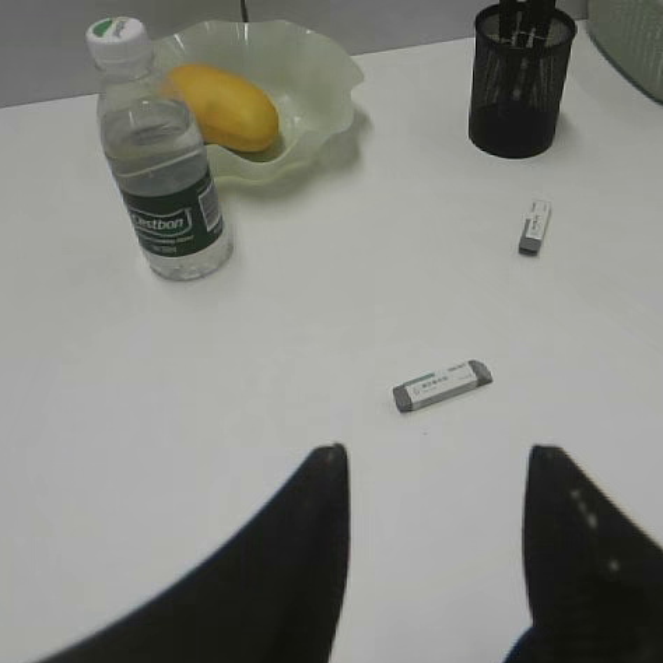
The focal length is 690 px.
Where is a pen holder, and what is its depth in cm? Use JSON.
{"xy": [521, 63], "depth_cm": 56.2}
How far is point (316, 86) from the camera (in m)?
0.622
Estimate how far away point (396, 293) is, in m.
0.500
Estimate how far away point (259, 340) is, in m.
0.462
